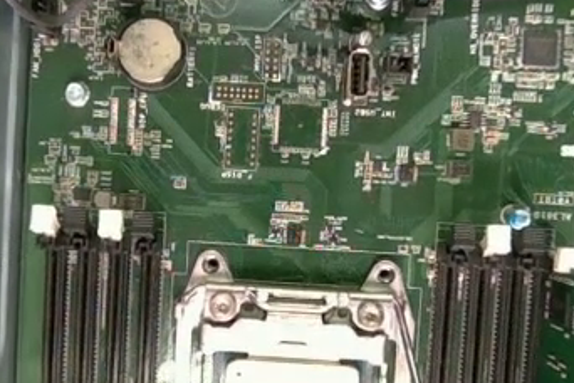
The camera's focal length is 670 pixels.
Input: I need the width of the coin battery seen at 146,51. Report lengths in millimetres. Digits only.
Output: 20
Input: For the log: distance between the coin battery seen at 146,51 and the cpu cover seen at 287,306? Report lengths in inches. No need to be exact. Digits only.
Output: 4
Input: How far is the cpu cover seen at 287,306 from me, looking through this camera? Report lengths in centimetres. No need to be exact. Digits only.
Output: 21
